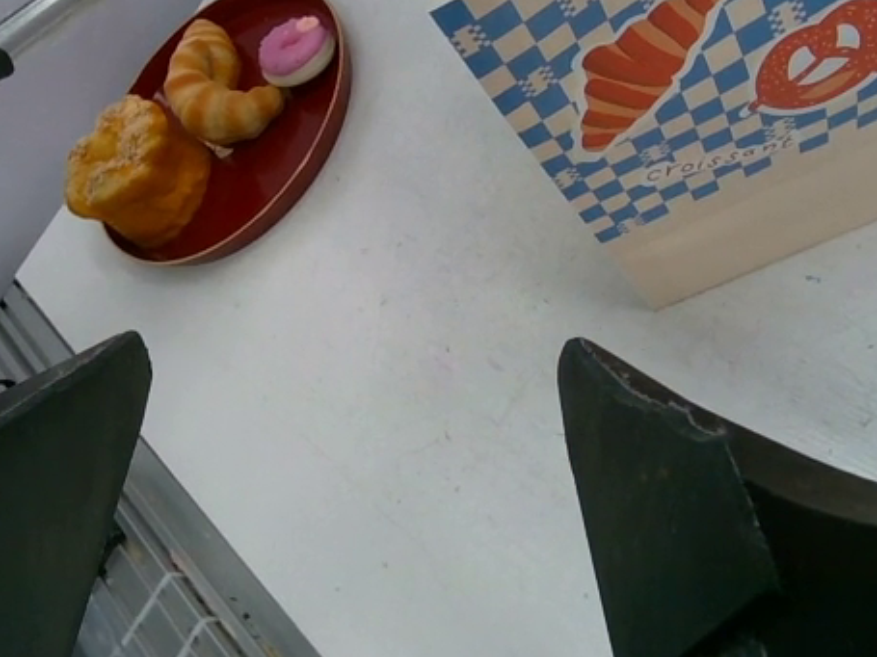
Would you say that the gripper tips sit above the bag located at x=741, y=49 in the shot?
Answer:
No.
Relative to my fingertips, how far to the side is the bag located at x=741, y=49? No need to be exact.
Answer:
From here, 13 centimeters to the right.
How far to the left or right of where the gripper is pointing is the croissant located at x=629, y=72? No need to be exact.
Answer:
9 centimeters to the right, approximately.
